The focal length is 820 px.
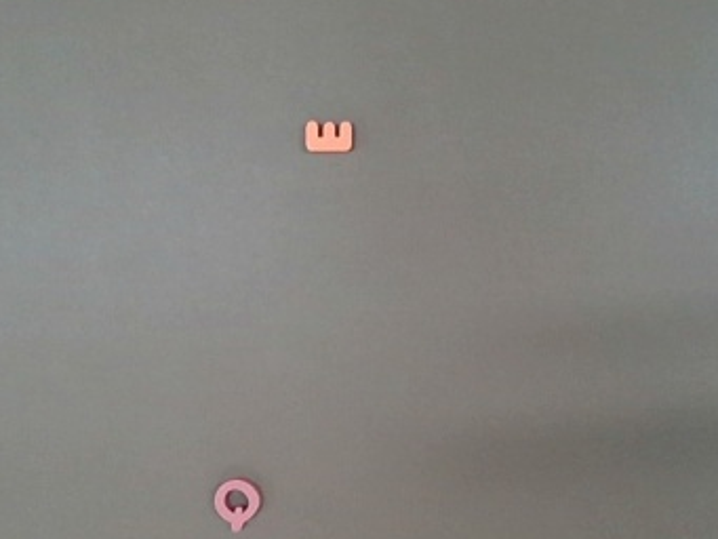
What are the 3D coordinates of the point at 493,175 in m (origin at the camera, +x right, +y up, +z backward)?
(0.095, 0.065, -0.583)

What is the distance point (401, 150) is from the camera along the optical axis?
58.4 cm

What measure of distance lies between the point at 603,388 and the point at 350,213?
0.221 metres

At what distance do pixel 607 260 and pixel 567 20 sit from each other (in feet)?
0.552

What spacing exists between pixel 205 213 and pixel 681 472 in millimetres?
392

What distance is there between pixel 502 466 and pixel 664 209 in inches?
8.50

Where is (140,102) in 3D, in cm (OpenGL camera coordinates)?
(-15.4, 11.7, -58.9)

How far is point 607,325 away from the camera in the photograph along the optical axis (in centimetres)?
58.2

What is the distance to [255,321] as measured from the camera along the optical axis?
1.932 ft

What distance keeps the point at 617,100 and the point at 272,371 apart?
309mm

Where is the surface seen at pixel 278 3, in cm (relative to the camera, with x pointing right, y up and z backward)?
(-5.5, 18.3, -58.6)

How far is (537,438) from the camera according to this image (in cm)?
58.4

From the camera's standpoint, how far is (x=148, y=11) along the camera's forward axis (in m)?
0.588

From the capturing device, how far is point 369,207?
58.5 cm

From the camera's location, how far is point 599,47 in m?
0.580

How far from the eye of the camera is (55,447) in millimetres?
594

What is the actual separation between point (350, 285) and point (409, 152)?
0.102m

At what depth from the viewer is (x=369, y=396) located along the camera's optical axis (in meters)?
0.587
